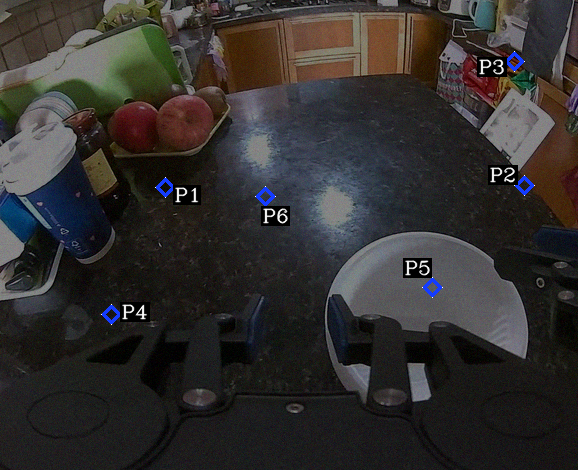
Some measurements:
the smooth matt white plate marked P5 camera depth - 20.7 cm
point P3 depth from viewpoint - 130.3 cm
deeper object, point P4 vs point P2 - point P2
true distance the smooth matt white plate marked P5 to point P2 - 26.8 cm
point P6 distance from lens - 36.9 cm
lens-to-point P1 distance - 40.2 cm
